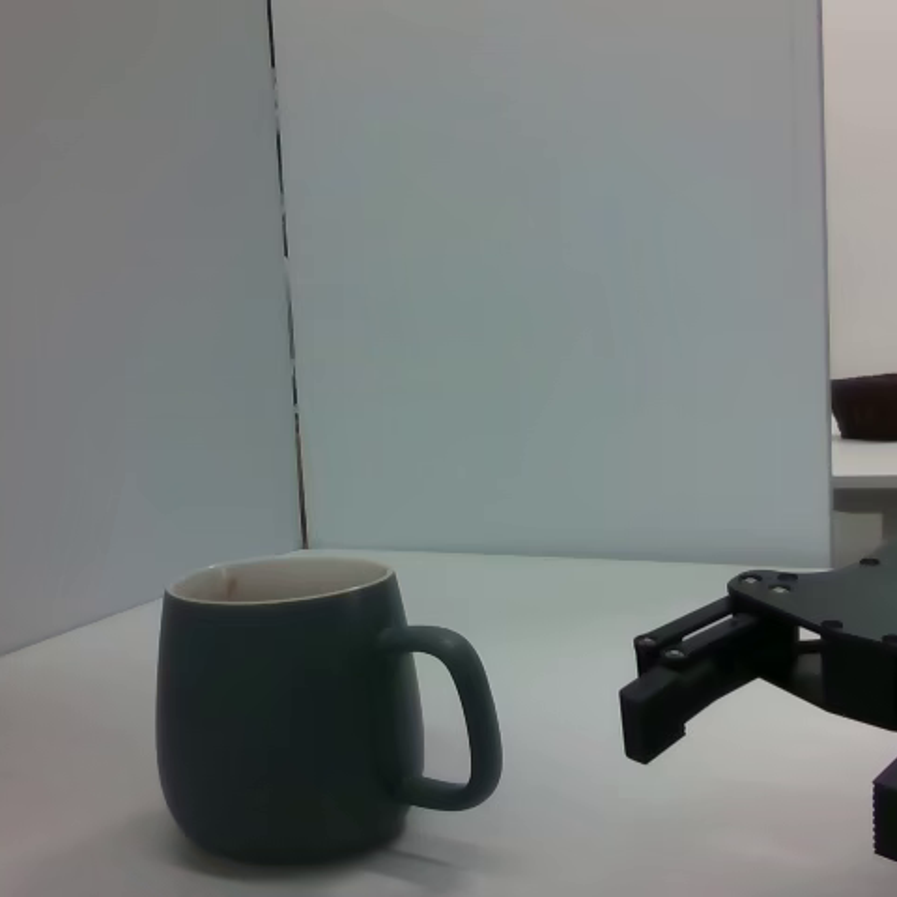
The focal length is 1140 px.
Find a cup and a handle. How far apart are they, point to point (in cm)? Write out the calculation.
Cup: pixel (286, 686), depth ≈ 35.5 cm
Handle: pixel (428, 640), depth ≈ 35.9 cm
Offset across the image ≈ 4.7 cm
Depth offset = 35.9 - 35.5 = 0.4 cm
Straight-line distance = √(offset across the image² + depth offset²) = √(4.7² + 0.4²) = 4.7 cm
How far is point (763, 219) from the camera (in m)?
0.723
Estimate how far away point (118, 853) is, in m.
0.384
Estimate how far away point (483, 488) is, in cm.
84.3
